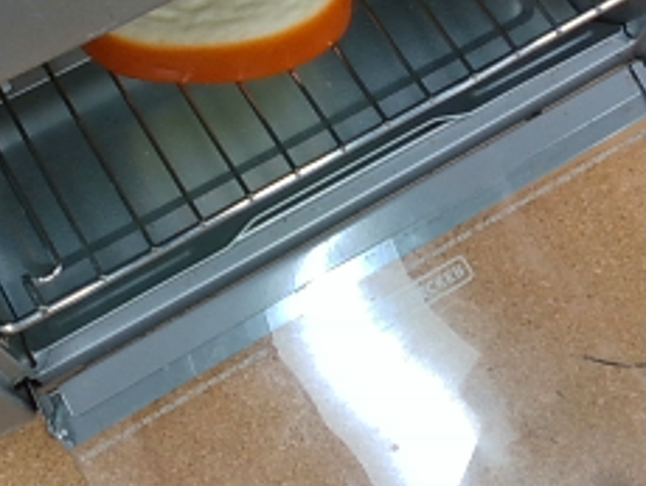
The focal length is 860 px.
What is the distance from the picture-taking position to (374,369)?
1.304 ft

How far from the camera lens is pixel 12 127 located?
35.1 cm

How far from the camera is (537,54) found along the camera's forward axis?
0.361 metres

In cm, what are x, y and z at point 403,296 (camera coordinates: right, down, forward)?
(3.8, 2.5, 41.0)

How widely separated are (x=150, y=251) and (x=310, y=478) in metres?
0.132

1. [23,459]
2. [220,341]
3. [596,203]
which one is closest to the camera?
[220,341]

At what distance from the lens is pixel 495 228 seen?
42.5cm

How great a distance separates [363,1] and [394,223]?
0.105 m

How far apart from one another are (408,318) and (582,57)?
0.455 ft

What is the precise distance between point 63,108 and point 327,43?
126mm

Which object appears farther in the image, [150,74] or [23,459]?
[23,459]

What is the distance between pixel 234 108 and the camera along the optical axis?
0.361 m

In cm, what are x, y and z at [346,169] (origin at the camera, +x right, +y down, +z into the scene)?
(0.9, -2.9, 33.9)

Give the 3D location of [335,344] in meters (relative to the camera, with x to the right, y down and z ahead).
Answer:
(0.006, 0.047, 0.401)

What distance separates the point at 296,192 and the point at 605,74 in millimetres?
147

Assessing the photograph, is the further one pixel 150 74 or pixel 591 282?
pixel 591 282

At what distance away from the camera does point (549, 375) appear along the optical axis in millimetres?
402

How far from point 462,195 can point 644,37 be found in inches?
3.95

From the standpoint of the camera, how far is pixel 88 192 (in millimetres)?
344

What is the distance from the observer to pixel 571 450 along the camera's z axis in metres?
0.390

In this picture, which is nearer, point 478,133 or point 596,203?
point 478,133

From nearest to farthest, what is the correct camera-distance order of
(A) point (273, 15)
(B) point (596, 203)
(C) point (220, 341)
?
(A) point (273, 15) → (C) point (220, 341) → (B) point (596, 203)

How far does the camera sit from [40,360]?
1.010 ft
